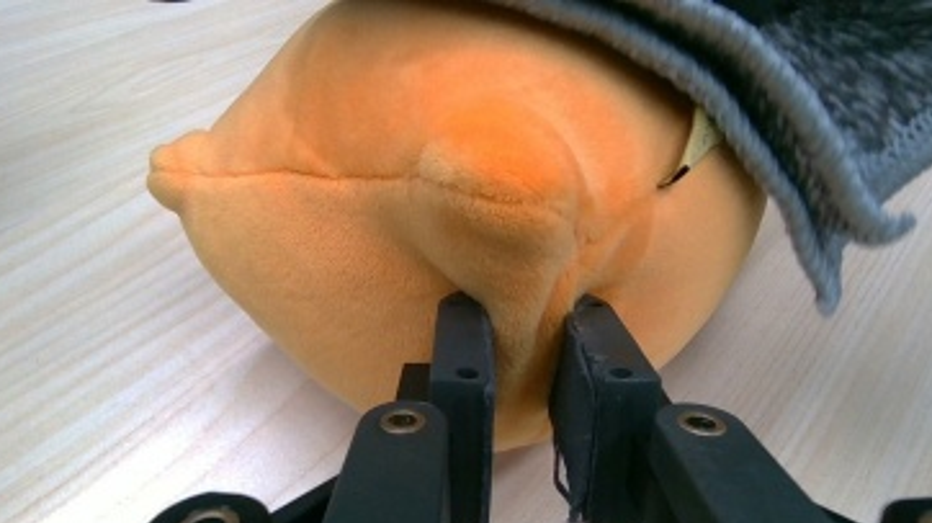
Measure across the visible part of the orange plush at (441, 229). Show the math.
Physical size: about 8.7 cm
Edges: (292, 357), (632, 68)
Size in pixels = sqrt((632 - 292)^2 + (357 - 68)^2) = 446 px
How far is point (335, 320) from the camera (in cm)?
10.3
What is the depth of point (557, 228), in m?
0.082
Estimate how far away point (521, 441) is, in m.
0.114
